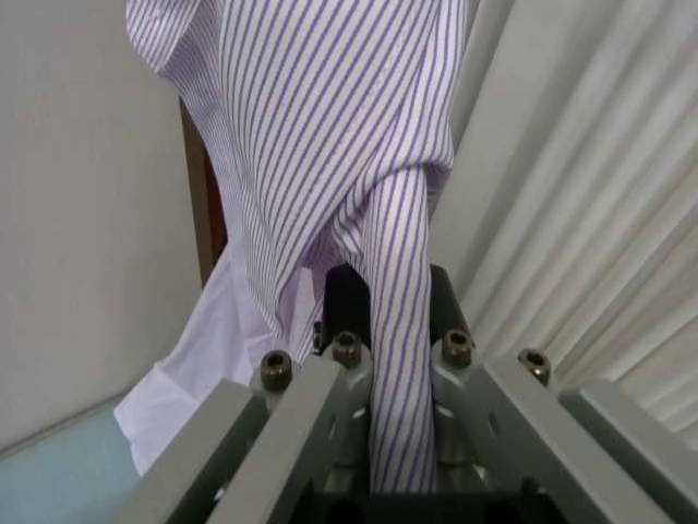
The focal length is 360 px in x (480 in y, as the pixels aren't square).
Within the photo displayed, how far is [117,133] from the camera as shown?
31.0cm

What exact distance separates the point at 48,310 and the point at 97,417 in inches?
7.01

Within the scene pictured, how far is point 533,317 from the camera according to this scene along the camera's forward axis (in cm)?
45.4

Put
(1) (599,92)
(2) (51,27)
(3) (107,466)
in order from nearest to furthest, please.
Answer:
(2) (51,27), (1) (599,92), (3) (107,466)

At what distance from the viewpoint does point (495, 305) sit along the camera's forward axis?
49.7 centimetres

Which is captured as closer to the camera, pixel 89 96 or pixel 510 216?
pixel 89 96

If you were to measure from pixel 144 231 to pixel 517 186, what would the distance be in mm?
442

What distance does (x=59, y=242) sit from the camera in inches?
12.99

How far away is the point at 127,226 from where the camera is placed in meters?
0.361

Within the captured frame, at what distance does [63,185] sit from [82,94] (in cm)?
6.7

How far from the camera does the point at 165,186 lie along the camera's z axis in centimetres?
36.2

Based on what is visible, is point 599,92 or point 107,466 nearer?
point 599,92

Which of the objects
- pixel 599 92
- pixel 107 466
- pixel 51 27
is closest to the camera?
pixel 51 27

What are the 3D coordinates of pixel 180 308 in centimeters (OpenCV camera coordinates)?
(-21.8, 4.3, 46.4)

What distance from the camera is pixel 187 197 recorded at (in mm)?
385

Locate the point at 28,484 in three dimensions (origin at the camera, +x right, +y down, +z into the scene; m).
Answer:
(-0.429, 0.223, 0.475)

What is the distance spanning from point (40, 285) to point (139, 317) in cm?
10.5

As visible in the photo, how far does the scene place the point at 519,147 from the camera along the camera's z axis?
0.439 m

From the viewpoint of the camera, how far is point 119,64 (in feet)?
0.932

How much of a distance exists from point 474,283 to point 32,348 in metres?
0.545

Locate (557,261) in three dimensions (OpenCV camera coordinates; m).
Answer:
(0.251, -0.002, 0.417)

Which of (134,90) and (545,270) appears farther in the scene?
(545,270)

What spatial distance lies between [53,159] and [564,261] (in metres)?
0.517
